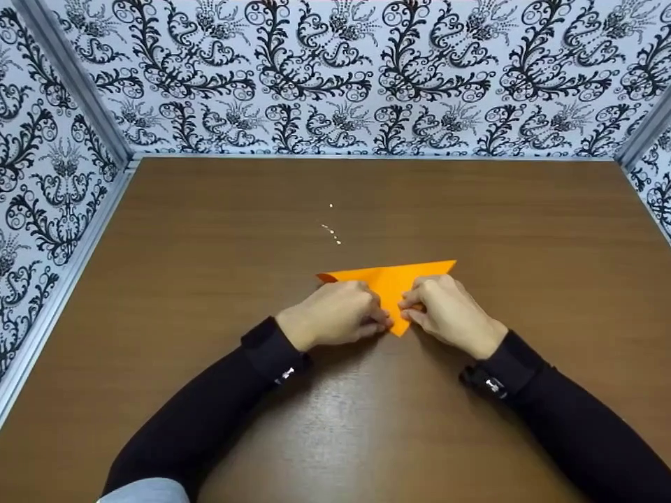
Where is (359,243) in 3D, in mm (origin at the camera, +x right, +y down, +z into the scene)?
(47, -14, 701)

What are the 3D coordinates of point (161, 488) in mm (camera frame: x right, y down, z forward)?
(-181, 246, 384)

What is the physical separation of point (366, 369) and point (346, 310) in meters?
0.118

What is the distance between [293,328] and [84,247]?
21.73 inches

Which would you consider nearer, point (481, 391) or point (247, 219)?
point (481, 391)

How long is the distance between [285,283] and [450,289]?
29.3 centimetres

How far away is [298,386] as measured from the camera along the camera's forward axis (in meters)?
0.533

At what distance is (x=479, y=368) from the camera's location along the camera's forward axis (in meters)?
0.495

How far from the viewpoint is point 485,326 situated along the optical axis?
48.6 centimetres

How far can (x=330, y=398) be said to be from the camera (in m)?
0.531

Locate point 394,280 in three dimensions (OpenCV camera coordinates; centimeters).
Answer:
(10.3, 5.0, 64.0)

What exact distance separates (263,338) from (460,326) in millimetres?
261

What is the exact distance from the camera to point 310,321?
18.89 inches

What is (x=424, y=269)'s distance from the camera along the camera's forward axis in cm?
65.8

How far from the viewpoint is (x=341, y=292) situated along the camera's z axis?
20.22 inches

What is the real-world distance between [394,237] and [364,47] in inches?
14.01

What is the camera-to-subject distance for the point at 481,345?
471mm

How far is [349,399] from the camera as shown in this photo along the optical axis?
53.1 cm

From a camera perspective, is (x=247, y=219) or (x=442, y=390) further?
(x=247, y=219)

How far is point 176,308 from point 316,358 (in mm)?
285
